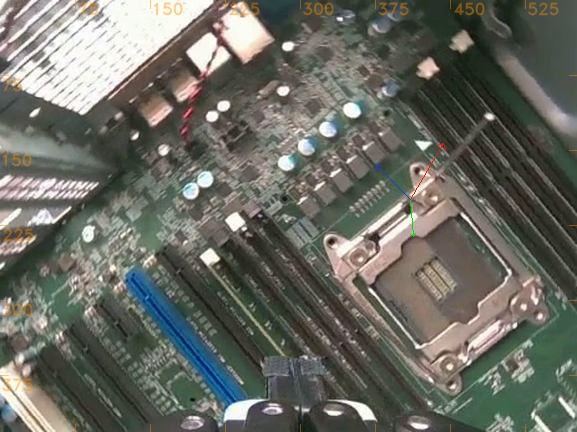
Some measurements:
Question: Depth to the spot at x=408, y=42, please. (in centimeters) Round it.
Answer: 25 cm

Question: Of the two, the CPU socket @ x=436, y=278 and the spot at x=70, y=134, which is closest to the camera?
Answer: the spot at x=70, y=134

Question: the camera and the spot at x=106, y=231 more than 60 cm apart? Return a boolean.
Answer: false

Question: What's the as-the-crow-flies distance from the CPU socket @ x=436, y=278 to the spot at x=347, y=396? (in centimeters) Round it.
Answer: 7 cm

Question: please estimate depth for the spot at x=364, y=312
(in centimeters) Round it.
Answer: 25 cm

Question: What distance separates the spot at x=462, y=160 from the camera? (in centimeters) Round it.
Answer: 24 cm

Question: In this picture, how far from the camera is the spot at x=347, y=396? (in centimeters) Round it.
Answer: 25 cm

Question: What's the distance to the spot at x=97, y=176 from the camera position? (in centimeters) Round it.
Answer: 22 cm

